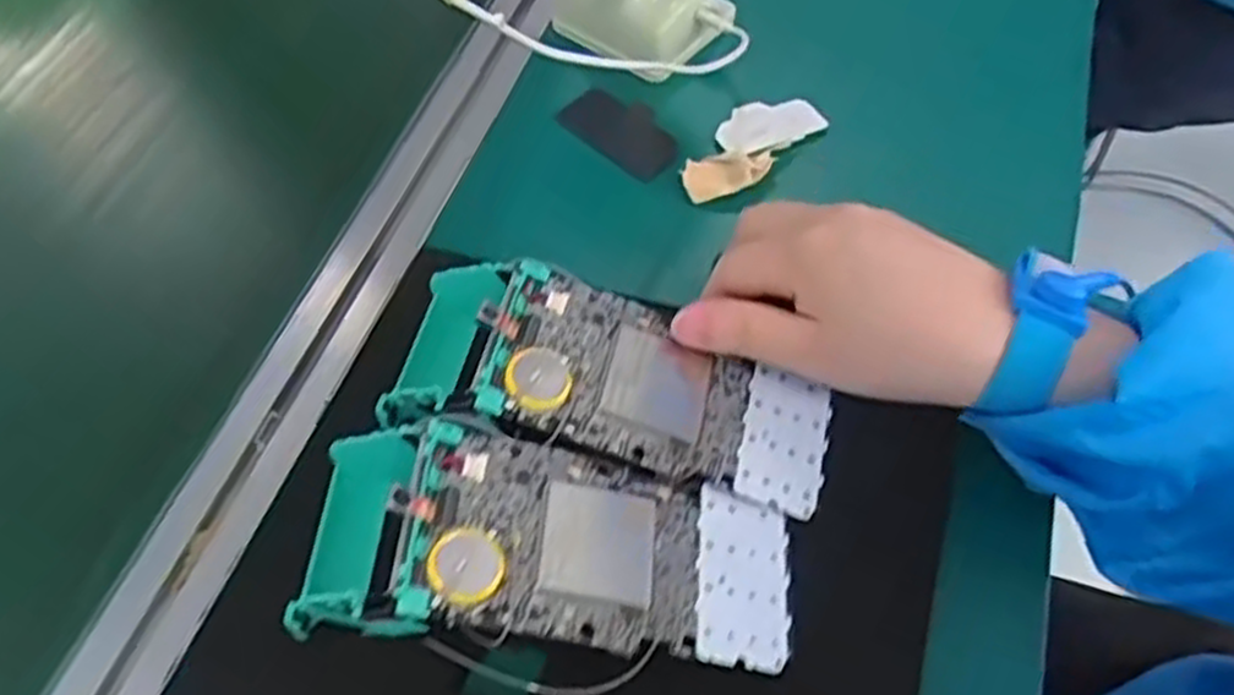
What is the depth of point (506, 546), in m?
0.312
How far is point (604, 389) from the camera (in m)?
0.348
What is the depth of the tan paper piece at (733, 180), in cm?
47.0
